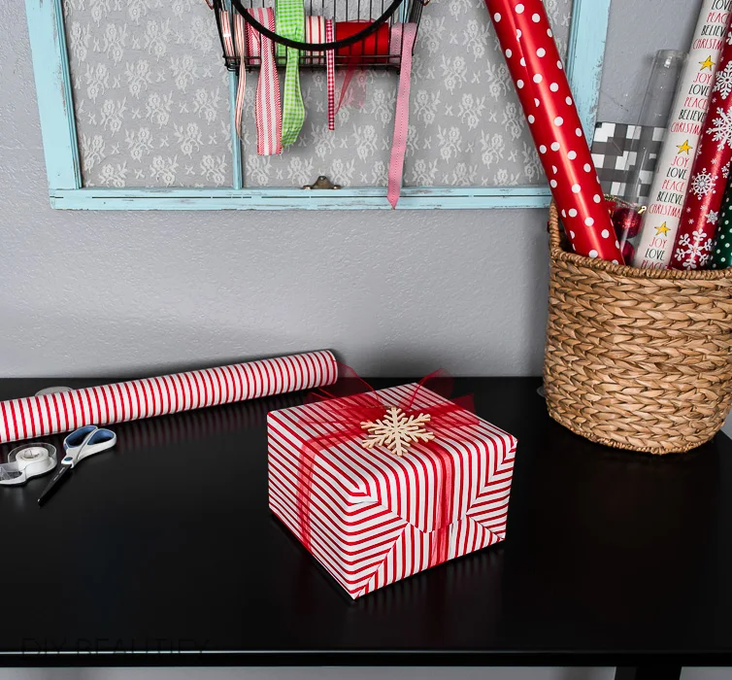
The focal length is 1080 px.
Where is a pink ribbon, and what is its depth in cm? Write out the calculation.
Location: (402, 107)
Endpoints: (394, 206), (406, 23)
Span in pixels = √((406 − 394)² + (206 − 23)²) = 183 px
True span ≈ 25.1 cm
Depth = focal length × true span ÷ span in pixels = 1080 × 25.1 ÷ 183 = 148.1 cm
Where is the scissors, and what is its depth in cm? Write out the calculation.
Location: (79, 453)
Endpoints: (38, 503), (102, 429)
Span in pixels = √((102 − 38)² + (503 − 429)²) = 98 px
True span ≈ 12.8 cm
Depth = focal length × true span ÷ span in pixels = 1080 × 12.8 ÷ 98 = 141.1 cm
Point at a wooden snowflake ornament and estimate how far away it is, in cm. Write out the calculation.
Location: (396, 431)
Endpoints: (361, 442), (431, 432)
Span in pixels = √((431 − 361)² + (442 − 432)²) = 71 px
True span ≈ 8.0 cm
Depth = focal length × true span ÷ span in pixels = 1080 × 8.0 ÷ 71 = 121.7 cm
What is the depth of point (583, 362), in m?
1.412
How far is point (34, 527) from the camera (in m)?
1.250
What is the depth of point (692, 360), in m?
1.360
